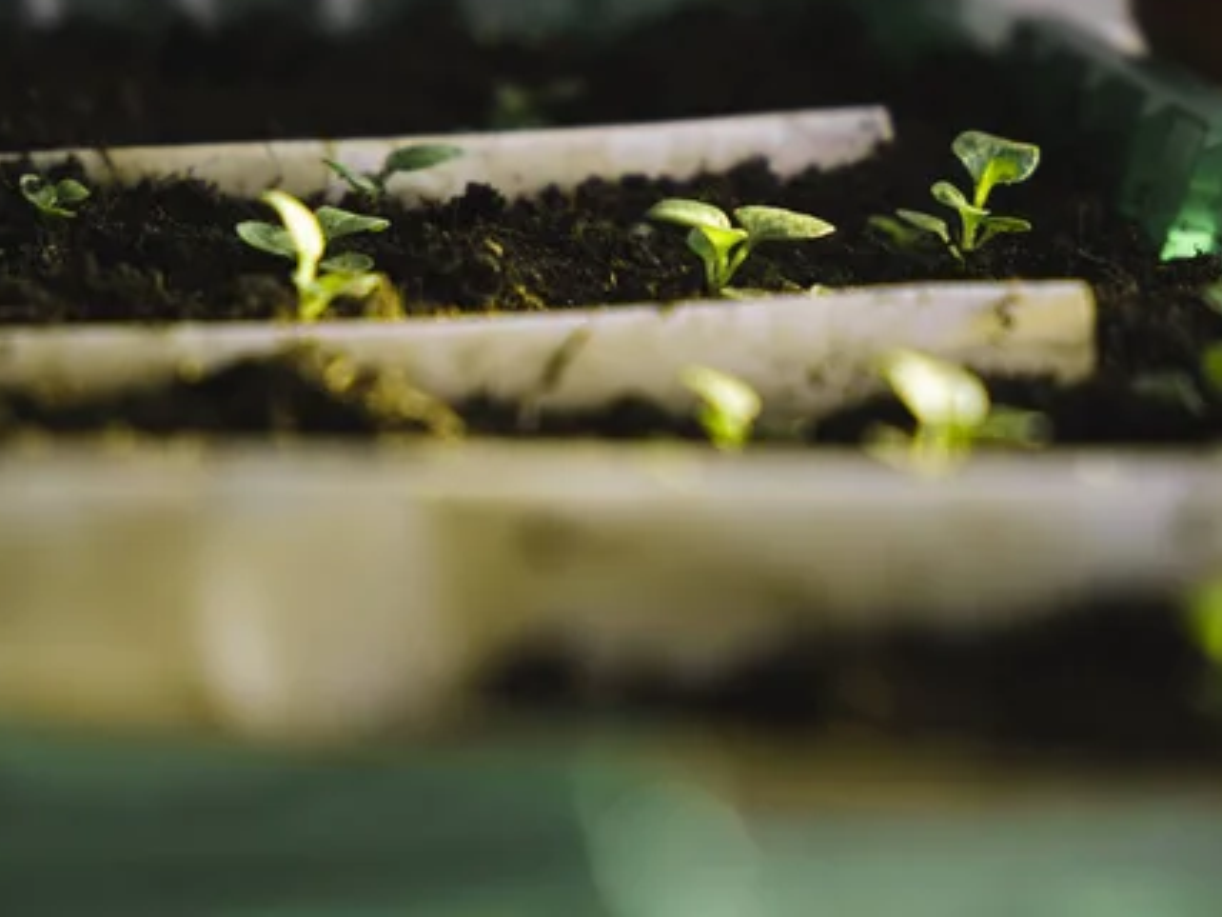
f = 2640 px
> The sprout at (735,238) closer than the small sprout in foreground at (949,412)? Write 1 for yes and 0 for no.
0
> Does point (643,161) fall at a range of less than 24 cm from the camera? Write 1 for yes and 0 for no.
0
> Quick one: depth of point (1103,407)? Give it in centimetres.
27.2
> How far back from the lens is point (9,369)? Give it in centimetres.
27.3
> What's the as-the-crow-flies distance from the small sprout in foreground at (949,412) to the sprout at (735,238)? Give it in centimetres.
6.2
